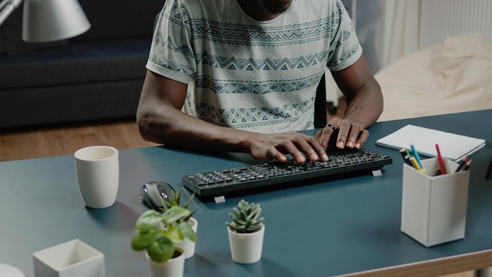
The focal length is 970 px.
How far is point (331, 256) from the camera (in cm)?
161.0
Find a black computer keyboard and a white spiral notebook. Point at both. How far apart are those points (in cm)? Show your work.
Black computer keyboard: pixel (281, 172), depth ≈ 187.0 cm
White spiral notebook: pixel (429, 142), depth ≈ 208.6 cm
Offset across the image ≈ 32.6 cm
Depth offset = 208.6 − 187.0 = 21.6 cm
Straight-line distance = √(offset across the image² + depth offset²) = √(32.6² + 21.6²) = 39.1 cm
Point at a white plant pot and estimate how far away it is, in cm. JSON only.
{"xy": [167, 273], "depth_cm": 150.8}
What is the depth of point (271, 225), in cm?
171.8
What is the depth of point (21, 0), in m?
1.593
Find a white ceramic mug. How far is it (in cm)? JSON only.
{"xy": [97, 175], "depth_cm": 177.0}
